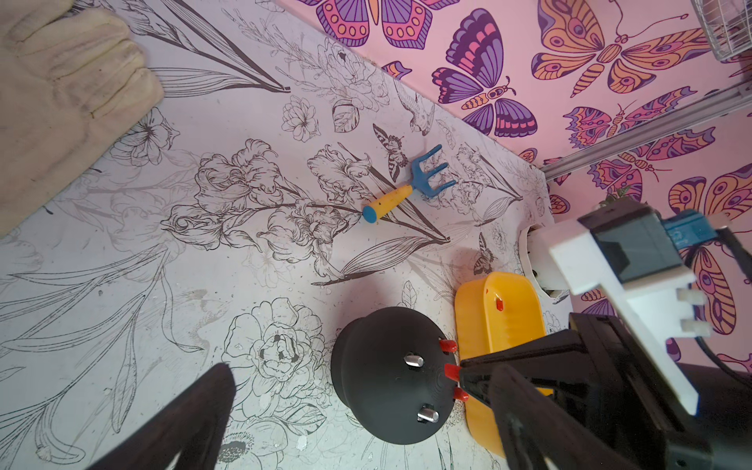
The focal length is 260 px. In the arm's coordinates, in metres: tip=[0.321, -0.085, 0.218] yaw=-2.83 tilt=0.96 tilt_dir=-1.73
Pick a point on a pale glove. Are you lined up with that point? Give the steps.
Pale glove: pixel (61, 94)
Going straight down, the gripper lands at: (247, 351)
Gap right in the picture ~ -0.178 m
Gap up in the picture ~ 0.194 m
Picture right, in the arm's axes = (cos(yaw), sin(yaw)) = (cos(-2.83), sin(-2.83)) = (-0.952, -0.307)
Picture up, in the arm's axes = (-sin(yaw), cos(yaw)) = (0.307, -0.952)
Move = gap right * picture right + gap up * picture up = -0.178 * (-0.952, -0.307) + 0.194 * (0.307, -0.952) = (0.229, -0.130) m
New position = tip + move = (0.321, -0.085) + (0.229, -0.130) = (0.550, -0.215) m
Distance to move = sqrt(0.229**2 + (-0.130)**2) = 0.263 m
Lined up (within 0.02 m)? 0.263 >= 0.02, so no
